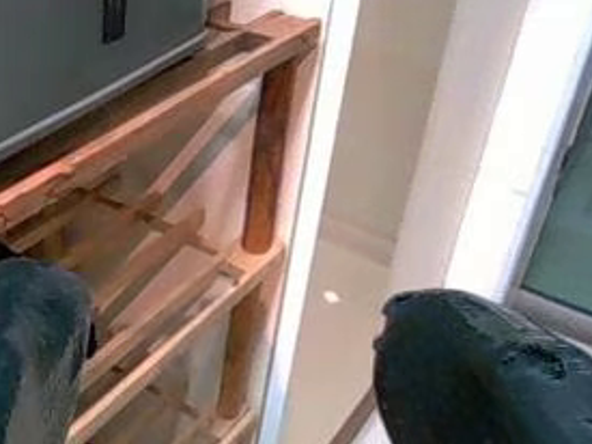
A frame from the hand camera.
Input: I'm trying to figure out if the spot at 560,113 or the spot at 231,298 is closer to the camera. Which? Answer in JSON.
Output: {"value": "spot at 231,298"}
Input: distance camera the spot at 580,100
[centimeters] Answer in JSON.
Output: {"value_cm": 109.0}
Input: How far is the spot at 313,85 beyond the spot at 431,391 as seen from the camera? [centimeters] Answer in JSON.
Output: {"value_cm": 52.0}
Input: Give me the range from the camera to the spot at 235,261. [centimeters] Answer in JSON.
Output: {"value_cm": 66.7}
